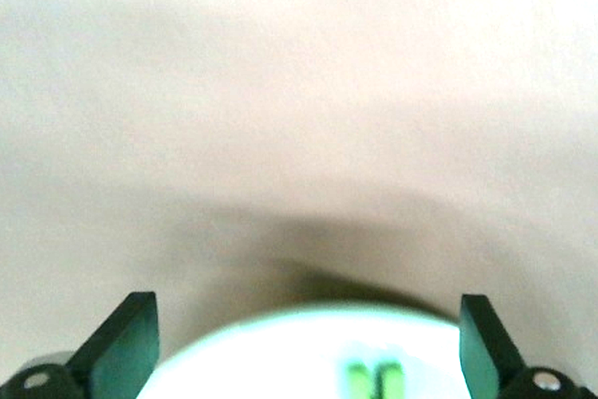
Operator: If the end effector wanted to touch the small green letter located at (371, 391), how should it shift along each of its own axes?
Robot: Right: 2.2 centimetres, down: 4.7 centimetres, forward: 3.9 centimetres
